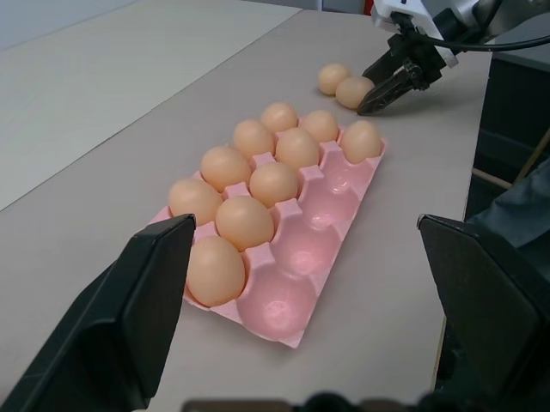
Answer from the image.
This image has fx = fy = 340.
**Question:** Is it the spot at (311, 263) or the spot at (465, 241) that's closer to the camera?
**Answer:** The spot at (465, 241)

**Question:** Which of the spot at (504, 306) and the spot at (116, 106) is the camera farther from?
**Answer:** The spot at (116, 106)

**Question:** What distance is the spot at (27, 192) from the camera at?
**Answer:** Approximately 31.8 cm

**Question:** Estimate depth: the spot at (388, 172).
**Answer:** Approximately 33.5 cm

